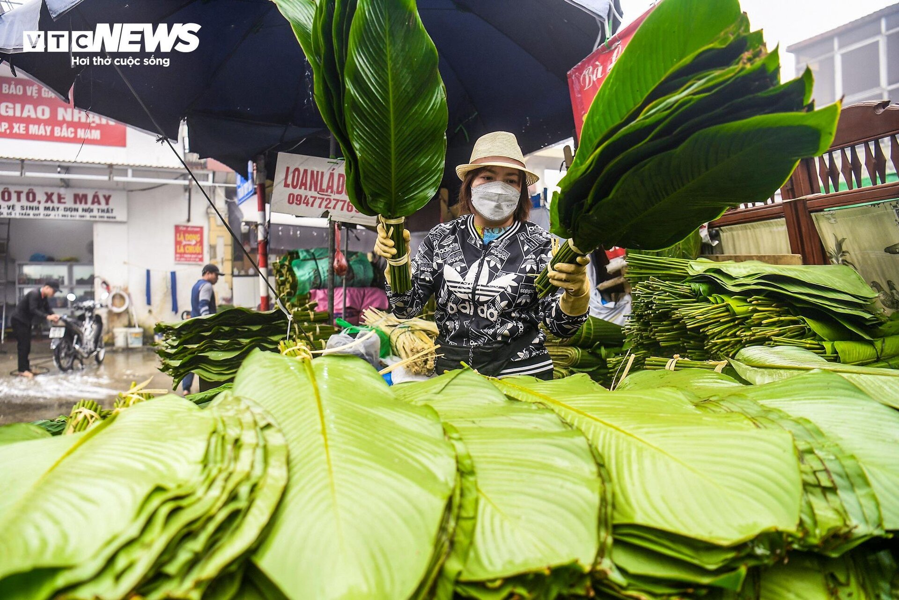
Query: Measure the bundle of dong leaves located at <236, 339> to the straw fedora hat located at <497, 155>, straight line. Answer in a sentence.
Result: From the bundle of dong leaves located at <236, 339> to the straw fedora hat located at <497, 155> it is 110 centimetres.
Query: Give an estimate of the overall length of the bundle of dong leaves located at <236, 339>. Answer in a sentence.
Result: The length of the bundle of dong leaves located at <236, 339> is about 60 centimetres.
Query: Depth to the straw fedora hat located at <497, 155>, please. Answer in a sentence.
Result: Looking through the camera, the straw fedora hat located at <497, 155> is about 192 centimetres away.
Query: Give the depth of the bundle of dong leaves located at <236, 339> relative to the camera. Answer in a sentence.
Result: The camera sees the bundle of dong leaves located at <236, 339> at a depth of 214 centimetres.
